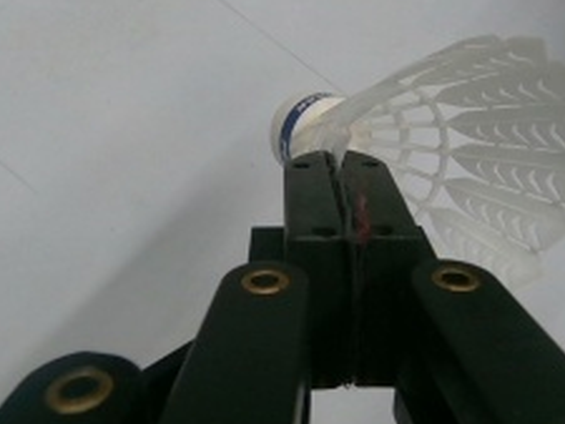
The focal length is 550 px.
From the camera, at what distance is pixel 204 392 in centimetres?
5.9

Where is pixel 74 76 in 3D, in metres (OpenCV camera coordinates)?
(-0.085, -0.055, 0.228)

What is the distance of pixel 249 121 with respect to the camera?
0.233 m

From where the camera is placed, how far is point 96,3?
24.4cm

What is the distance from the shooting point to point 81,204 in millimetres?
208

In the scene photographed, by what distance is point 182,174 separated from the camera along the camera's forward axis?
219 millimetres

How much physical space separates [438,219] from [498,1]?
0.182 meters

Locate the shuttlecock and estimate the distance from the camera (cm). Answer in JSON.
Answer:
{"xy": [470, 144], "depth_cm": 15.6}

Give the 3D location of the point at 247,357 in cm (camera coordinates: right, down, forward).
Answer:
(-0.4, 1.7, 6.5)

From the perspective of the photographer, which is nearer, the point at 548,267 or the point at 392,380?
the point at 392,380

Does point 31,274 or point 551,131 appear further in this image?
point 31,274

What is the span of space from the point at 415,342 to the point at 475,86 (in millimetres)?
98

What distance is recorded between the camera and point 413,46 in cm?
26.4

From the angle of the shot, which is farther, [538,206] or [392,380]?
[538,206]

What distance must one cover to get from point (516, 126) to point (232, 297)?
0.111 metres

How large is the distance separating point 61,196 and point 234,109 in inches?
3.07

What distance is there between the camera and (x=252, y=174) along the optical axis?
0.734 feet

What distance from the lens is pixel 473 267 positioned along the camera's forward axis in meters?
0.083
